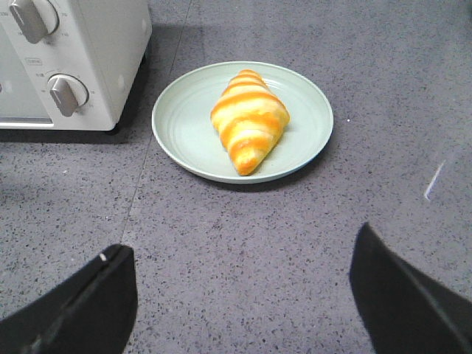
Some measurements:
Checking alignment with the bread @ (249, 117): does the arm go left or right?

Right

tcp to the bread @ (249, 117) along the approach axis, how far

0.263 meters

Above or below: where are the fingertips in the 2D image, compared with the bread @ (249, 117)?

Below

